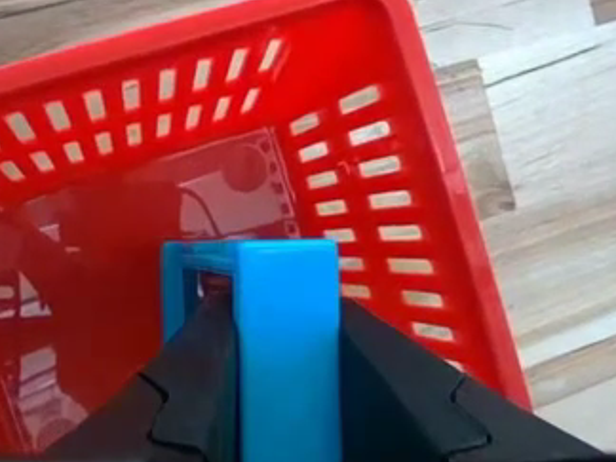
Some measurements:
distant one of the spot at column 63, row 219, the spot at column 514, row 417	spot at column 63, row 219
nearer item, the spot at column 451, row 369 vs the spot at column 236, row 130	spot at column 451, row 369
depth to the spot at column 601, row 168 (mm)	191
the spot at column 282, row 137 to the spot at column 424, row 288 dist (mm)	55
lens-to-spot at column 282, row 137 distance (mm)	156
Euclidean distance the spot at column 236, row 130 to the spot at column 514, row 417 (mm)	105
